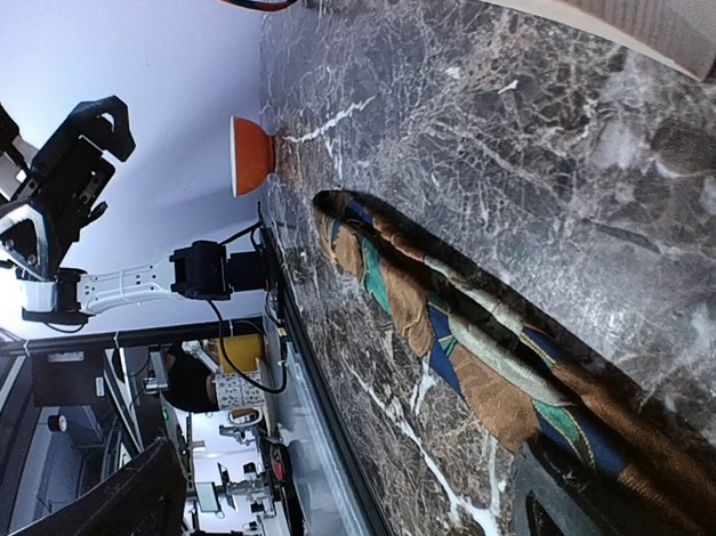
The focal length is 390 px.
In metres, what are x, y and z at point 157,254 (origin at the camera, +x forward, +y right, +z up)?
(0.744, -0.420, 0.028)

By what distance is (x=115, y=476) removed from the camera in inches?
2.66

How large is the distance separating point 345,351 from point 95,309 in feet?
1.636

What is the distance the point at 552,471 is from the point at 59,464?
5182 mm

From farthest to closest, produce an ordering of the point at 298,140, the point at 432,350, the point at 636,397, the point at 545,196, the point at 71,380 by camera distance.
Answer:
the point at 71,380 → the point at 298,140 → the point at 432,350 → the point at 545,196 → the point at 636,397

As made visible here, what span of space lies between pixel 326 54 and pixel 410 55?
13.1 centimetres

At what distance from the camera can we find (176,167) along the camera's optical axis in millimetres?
687

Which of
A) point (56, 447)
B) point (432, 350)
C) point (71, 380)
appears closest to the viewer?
point (432, 350)

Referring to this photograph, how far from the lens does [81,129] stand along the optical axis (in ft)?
0.822

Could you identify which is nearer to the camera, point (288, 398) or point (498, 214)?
point (498, 214)

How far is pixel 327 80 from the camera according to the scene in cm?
25.2

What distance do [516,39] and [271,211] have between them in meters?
0.538

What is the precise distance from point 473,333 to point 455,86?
81 mm

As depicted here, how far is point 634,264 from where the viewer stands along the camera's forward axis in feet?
0.221

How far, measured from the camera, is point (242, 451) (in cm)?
350.0

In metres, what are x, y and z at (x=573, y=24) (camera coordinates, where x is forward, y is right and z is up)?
(0.069, 0.050, 0.056)

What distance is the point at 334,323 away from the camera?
29.8cm

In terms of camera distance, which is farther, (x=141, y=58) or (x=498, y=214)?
(x=141, y=58)

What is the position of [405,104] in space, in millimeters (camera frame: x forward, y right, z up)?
(153, 20, 68)

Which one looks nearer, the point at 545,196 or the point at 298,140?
the point at 545,196

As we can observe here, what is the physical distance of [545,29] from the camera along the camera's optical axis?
0.256 feet

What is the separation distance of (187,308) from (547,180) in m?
0.846

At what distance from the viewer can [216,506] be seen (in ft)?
9.553
